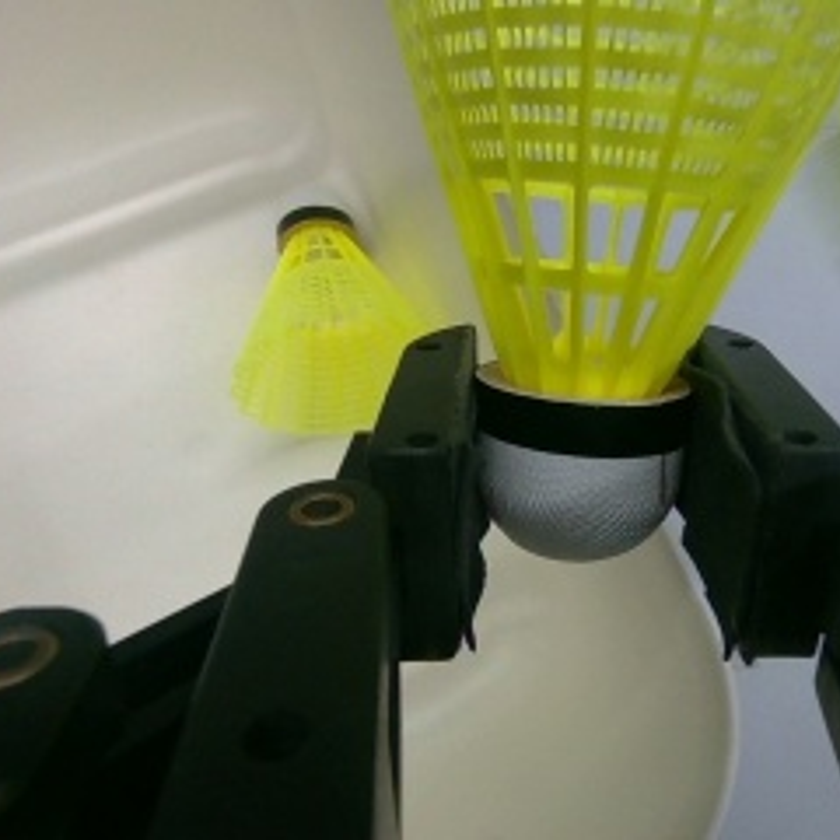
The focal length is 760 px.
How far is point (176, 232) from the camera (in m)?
0.266
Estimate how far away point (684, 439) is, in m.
0.099
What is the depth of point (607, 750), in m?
0.250
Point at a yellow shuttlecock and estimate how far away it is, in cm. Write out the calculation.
Pixel: (337, 323)
Edges: (302, 432), (360, 249)
Size in the image = sqrt((360 - 302)^2 + (432 - 249)^2) = 192 px
True size ≈ 6.3 cm
Depth = focal length * true size / size in the image = 760 * 6.3 / 192 = 24.9 cm
